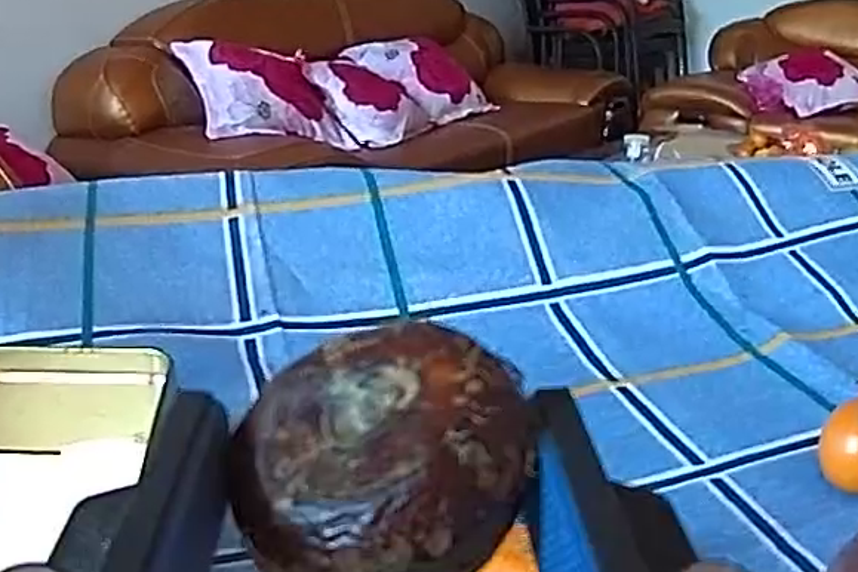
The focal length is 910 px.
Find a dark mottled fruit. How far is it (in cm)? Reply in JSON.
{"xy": [380, 471], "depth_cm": 10.2}
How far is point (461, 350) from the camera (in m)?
0.12
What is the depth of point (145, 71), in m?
2.62
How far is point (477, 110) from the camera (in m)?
3.20
